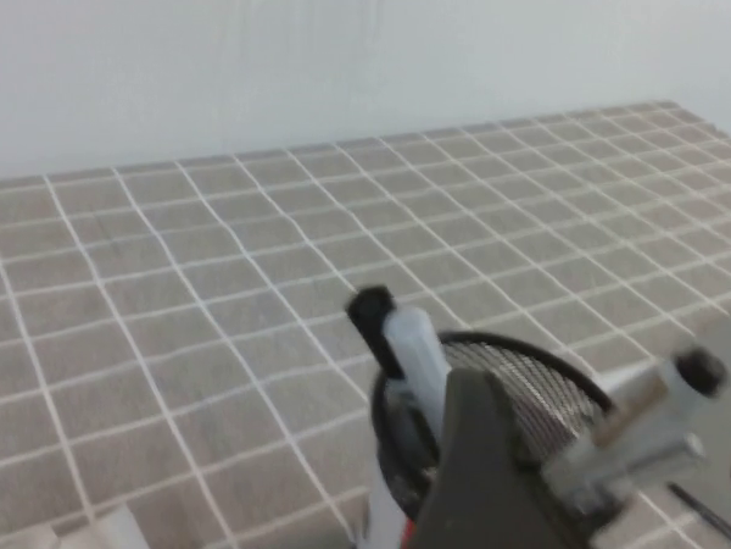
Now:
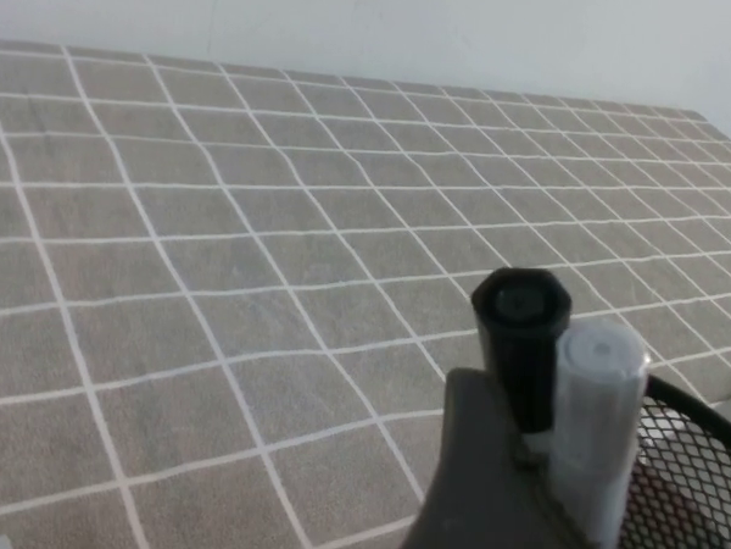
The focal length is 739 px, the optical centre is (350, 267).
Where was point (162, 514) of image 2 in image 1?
[224, 488]
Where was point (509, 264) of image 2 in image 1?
[481, 273]
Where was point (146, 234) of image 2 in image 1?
[193, 301]
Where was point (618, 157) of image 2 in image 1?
[587, 161]
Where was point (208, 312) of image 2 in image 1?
[243, 350]
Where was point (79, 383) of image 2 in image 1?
[160, 412]
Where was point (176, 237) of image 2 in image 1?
[214, 299]
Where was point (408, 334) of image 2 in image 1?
hidden
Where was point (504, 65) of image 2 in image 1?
[474, 103]
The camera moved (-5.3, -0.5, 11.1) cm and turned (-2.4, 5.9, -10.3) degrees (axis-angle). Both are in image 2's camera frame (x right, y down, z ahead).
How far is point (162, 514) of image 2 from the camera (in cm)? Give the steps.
Same point in image 1: (224, 488)
Lens distortion: small
Corrected for the turn = (224, 488) rotated by (2.4, -5.9, 10.3) degrees = (111, 427)
Shift in y = 427 - 514 = -87 px
Pixels from centre = 427 - 267 = 160 px
Depth = (focal length · move down - pixels from centre · move ahead) / shift = (739 · (-0.5) - 160 · 11.1) / (-87) = (-369.5 - 1776) / (-87) = -2145.5 / (-87) = 24.7 cm
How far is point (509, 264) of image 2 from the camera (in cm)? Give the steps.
Same point in image 1: (481, 273)
Lens distortion: small
Corrected for the turn = (481, 273) rotated by (2.4, -5.9, 10.3) degrees = (404, 259)
Shift in x = 404 - 509 = -105 px
Pixels from centre = 404 - 350 = 54 px
Depth = (focal length · move right - pixels from centre · move ahead) / shift = (739 · (-5.3) - 54 · 11.1) / (-105) = (-3916.7 - 599.4) / (-105) = -4516.1 / (-105) = 43.0 cm
